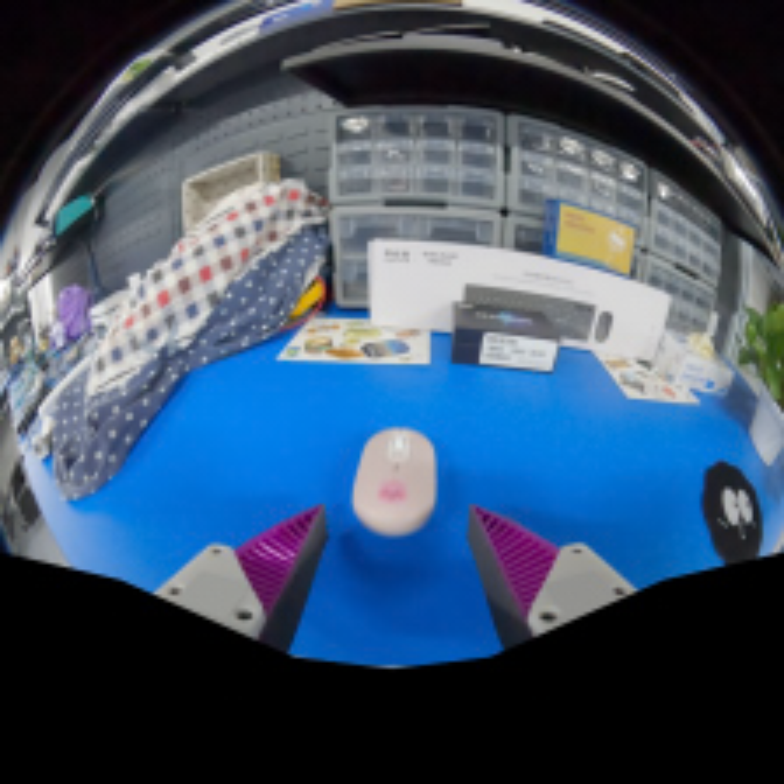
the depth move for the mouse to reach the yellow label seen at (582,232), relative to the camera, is farther
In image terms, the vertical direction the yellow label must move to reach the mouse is down.
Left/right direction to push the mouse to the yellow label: right.
